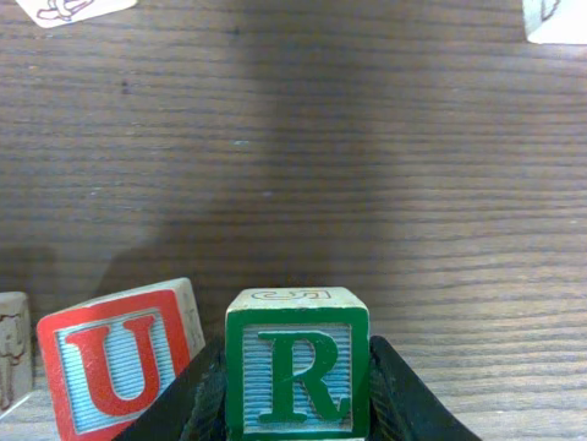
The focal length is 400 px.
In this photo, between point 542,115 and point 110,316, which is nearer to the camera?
point 110,316

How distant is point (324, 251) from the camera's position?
0.124 meters

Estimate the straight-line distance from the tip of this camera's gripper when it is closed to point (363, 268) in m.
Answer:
0.043

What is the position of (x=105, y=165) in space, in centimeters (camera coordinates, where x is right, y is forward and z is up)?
(-5.5, 11.6, 1.6)

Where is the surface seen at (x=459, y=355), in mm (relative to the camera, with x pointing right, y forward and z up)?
(54, 129, -44)

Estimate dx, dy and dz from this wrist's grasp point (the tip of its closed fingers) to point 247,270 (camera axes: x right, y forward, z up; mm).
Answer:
(-12, 25, 19)

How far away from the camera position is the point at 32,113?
0.374ft

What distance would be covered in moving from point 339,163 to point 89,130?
0.076 metres

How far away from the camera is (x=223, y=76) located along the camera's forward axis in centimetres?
12.3

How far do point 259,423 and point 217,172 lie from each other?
72 mm

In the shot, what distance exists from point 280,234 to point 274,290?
0.076 feet

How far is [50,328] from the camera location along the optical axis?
0.275ft

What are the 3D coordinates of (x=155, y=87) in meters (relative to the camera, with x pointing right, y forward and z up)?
(-0.042, 0.120, 0.040)

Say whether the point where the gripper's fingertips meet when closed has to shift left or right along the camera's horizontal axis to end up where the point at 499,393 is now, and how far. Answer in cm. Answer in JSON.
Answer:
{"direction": "right", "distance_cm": 6.9}

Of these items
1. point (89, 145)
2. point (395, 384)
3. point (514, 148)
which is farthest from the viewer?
point (514, 148)

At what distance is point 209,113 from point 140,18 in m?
0.036

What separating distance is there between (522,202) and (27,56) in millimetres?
163

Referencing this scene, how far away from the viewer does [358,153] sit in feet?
0.420

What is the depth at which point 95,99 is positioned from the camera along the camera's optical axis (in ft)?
0.383

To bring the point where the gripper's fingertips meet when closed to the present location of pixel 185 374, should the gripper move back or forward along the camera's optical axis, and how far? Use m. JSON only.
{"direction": "back", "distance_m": 0.019}

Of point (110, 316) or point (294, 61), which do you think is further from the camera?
point (294, 61)

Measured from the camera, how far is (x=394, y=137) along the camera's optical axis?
0.427ft

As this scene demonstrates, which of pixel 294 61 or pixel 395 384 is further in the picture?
pixel 294 61

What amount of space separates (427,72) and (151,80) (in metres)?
0.089

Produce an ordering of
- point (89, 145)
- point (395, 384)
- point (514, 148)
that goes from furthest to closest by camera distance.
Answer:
point (514, 148), point (89, 145), point (395, 384)

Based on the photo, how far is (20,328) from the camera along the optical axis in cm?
10.5

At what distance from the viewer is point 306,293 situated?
0.098m
